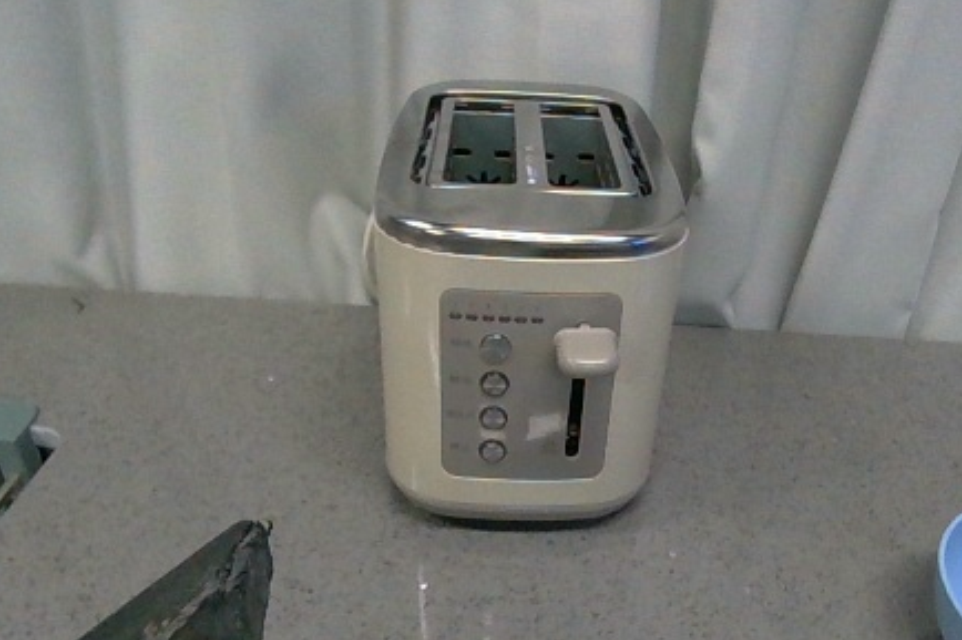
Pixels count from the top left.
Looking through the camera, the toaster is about 39.2 centimeters away.
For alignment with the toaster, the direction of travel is left.
